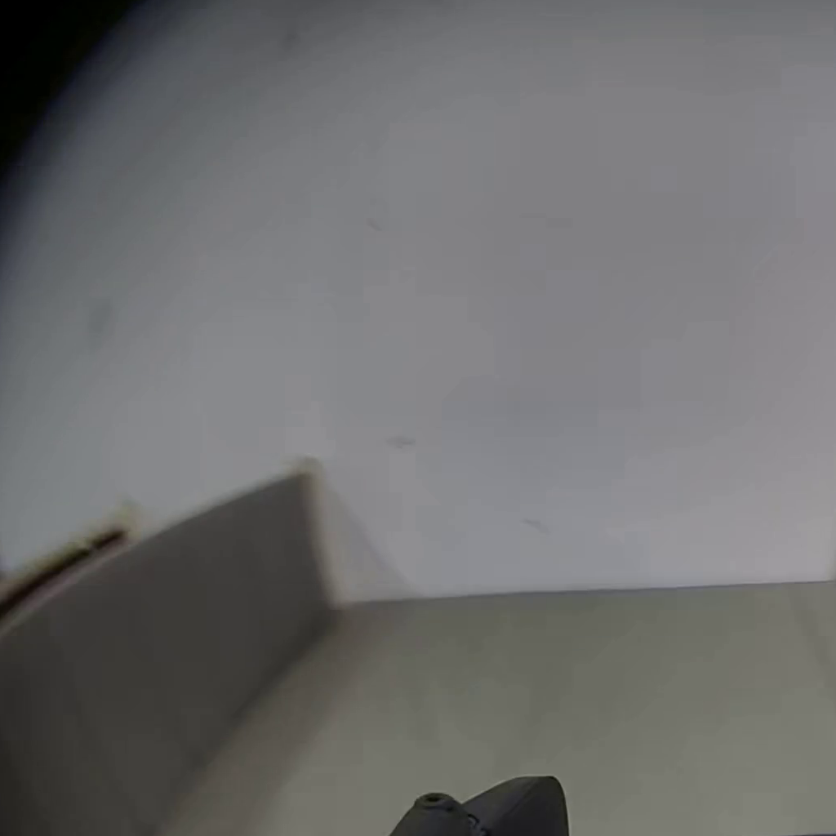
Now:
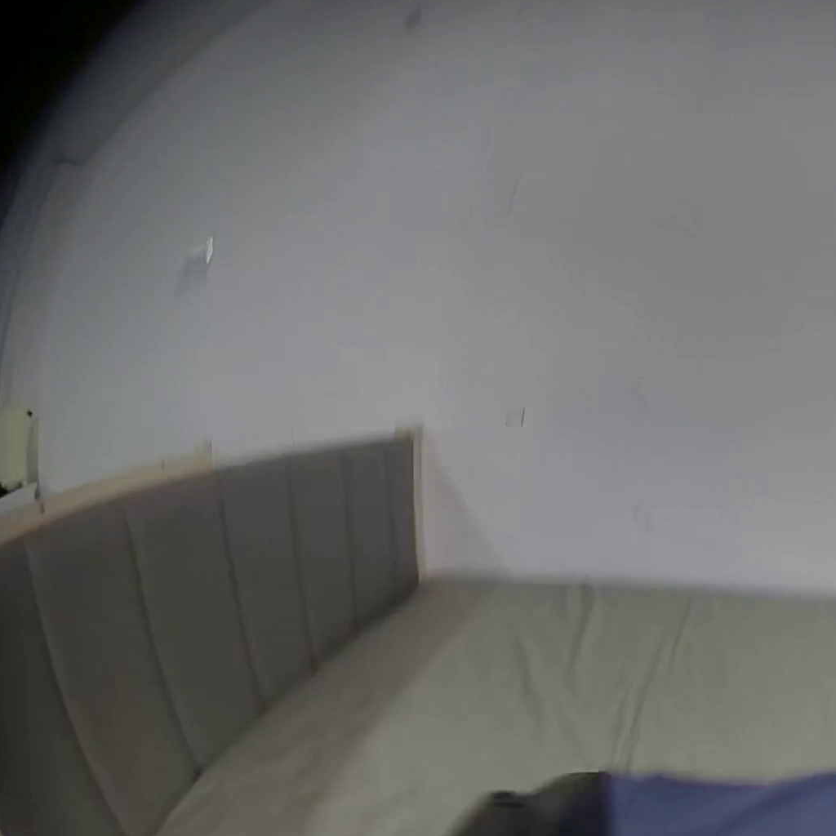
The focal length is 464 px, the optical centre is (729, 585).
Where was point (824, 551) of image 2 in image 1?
[731, 541]
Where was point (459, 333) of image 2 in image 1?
[345, 360]
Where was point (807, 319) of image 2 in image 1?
[692, 302]
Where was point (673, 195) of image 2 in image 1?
[546, 189]
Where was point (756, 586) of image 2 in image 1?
[664, 583]
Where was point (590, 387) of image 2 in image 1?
[474, 399]
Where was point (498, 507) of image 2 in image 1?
[400, 530]
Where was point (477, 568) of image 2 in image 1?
[389, 593]
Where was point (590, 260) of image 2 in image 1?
[465, 269]
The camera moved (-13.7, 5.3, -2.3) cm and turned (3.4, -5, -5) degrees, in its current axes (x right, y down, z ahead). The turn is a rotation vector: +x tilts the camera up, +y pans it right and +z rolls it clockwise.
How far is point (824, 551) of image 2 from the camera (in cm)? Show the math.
Same point in image 1: (731, 541)
Lens distortion: small
Corrected for the turn = (731, 541) rotated by (-3.4, 5, 5) degrees = (774, 571)
Shift in x = 774 - 824 = -50 px
Pixels from centre = 774 - 729 = 45 px
Depth = (focal length · move right - pixels from centre · move ahead) / shift = (464 · (-13.7) - 45 · (-2.3)) / (-50) = (-6356.8 - (-103.5)) / (-50) = -6253.3 / (-50) = 125.1 cm
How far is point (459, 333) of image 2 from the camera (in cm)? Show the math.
Same point in image 1: (345, 360)
Lens distortion: too large to triangulate
Estimated depth ≈ 89.7 cm
